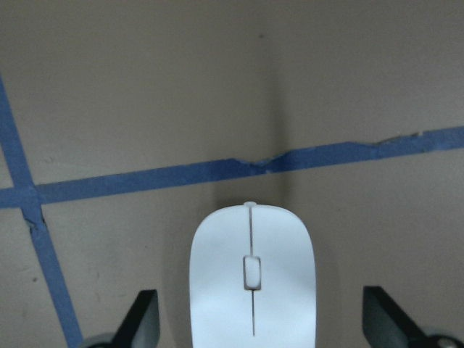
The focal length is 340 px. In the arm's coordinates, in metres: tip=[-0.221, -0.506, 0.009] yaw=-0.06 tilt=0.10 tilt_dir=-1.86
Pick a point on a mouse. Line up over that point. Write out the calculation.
Mouse: pixel (251, 272)
Going straight down, the gripper lands at: (258, 295)
Gap right in the picture ≈ -0.003 m
Gap up in the picture ≈ 0.016 m
Picture right, in the arm's axes = (cos(yaw), sin(yaw)) = (cos(-0.06), sin(-0.06)) = (0.998, -0.060)
Picture up, in the arm's axes = (-sin(yaw), cos(yaw)) = (0.060, 0.998)
Move = gap right × picture right + gap up × picture up = -0.003 × (0.998, -0.060) + 0.016 × (0.060, 0.998) = (-0.002, 0.016) m
Target = tip + move = (-0.221, -0.506) + (-0.002, 0.016) = (-0.223, -0.490) m
Length of the move = √((-0.002)² + 0.016²) = 0.016 m
Already lined up (within 0.02 m)? 0.016 < 0.02, so yes
